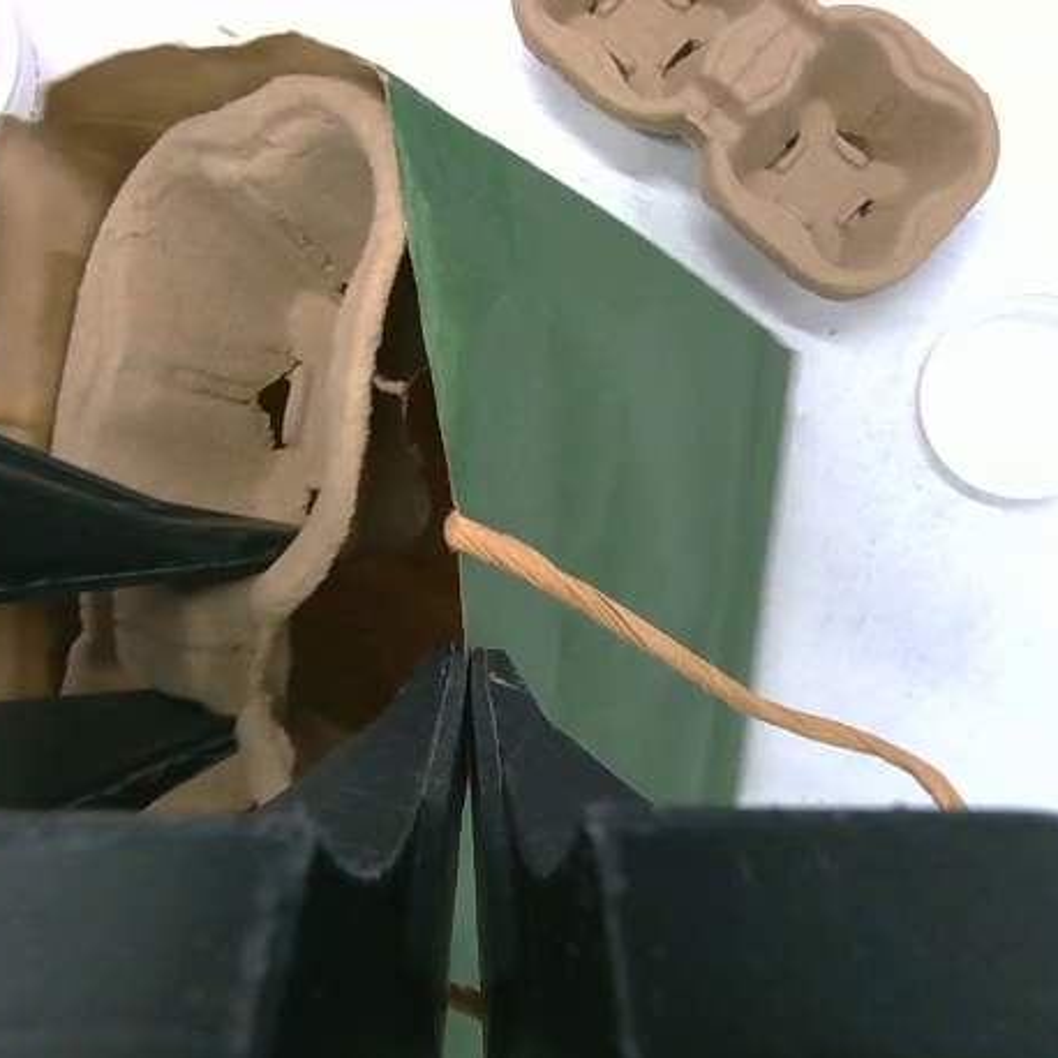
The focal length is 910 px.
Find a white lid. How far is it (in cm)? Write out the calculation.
Location: (1024, 386)
Edge pixels: (985, 490), (1056, 300)
Size in pixels = sqrt((1056 - 985)**2 + (490 - 300)**2) = 203 px
Physical size ~ 9.5 cm
Distance from the camera = focal length * physical size / size in pixels = 910 * 9.5 / 203 = 42.6 cm
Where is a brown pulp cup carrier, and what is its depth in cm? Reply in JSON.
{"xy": [848, 144], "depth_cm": 40.8}
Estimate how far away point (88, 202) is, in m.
0.193
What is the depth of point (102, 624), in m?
0.193
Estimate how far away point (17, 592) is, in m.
0.124
